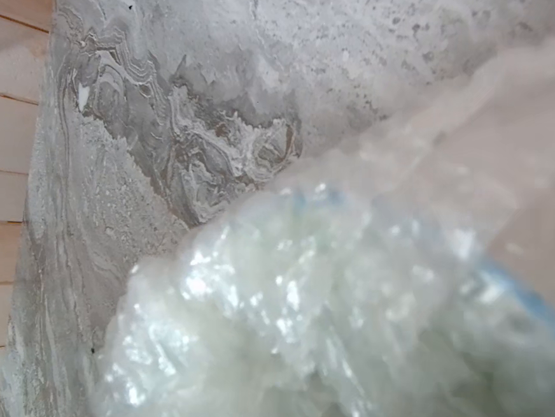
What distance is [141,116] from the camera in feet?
0.834

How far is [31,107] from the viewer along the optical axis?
0.470 metres

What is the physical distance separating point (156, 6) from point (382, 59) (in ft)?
0.528

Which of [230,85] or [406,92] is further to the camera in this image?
[230,85]

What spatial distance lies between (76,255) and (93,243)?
29 millimetres

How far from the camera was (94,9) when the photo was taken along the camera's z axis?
1.026 feet

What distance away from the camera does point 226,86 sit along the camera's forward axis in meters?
0.195

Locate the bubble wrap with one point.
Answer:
[264,318]

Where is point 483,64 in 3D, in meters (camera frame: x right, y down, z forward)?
(0.055, -0.036, 0.106)

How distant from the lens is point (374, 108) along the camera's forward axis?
5.25 inches

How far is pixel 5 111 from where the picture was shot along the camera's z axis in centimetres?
46.0

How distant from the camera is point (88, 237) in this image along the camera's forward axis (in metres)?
0.302

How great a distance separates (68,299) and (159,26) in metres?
0.189

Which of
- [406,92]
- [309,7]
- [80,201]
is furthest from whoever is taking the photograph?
[80,201]

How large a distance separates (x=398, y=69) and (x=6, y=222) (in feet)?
1.572

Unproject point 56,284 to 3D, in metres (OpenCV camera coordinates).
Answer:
(-0.157, 0.053, 0.344)

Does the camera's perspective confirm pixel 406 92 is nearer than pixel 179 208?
Yes

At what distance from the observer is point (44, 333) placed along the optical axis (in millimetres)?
359
